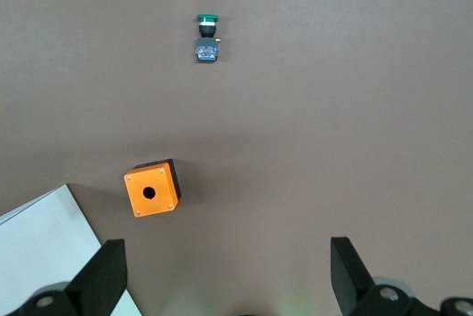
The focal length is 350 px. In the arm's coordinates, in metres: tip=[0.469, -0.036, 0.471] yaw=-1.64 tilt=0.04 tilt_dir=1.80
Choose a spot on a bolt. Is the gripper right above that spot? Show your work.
Bolt: at (464, 307)
Spot straight below the gripper: (254, 115)
Gap right in the picture ≈ 0.071 m
Gap up in the picture ≈ 0.016 m (measured in the arm's xy plane; from this camera angle, the point appears below the landing spot)
Picture right, in the arm's axes = (cos(yaw), sin(yaw)) = (cos(-1.64), sin(-1.64)) = (-0.069, -0.998)
Picture up, in the arm's axes = (-sin(yaw), cos(yaw)) = (0.998, -0.069)
Move = gap right · picture right + gap up · picture up = 0.071 · (-0.069, -0.998) + 0.016 · (0.998, -0.069) = (0.011, -0.072) m
New position = tip + move = (0.469, -0.036) + (0.011, -0.072) = (0.480, -0.108) m
Distance to move = √(0.011² + (-0.072)²) = 0.073 m
Lined up (within 0.02 m)? 0.073 ≥ 0.02, so no
